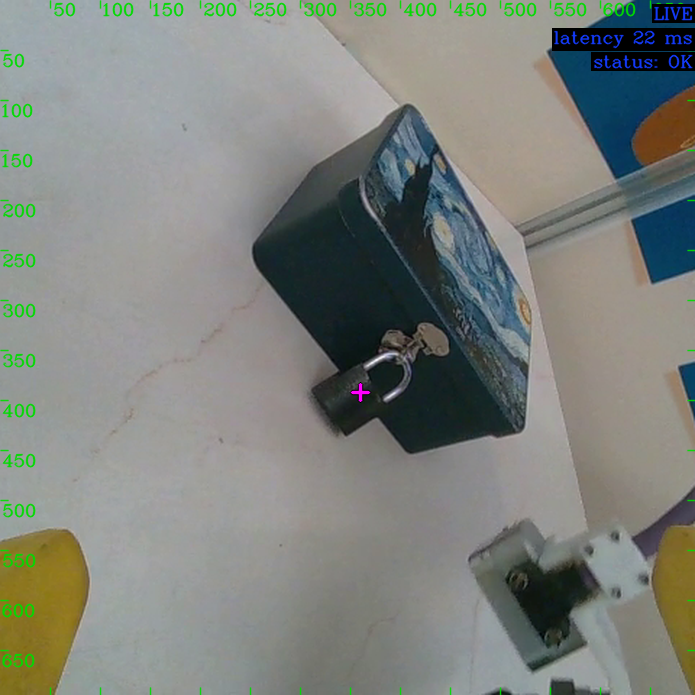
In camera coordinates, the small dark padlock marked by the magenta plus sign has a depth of 29.8 centimetres.
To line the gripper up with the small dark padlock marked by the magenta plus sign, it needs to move 0.3 centimetres to the left.
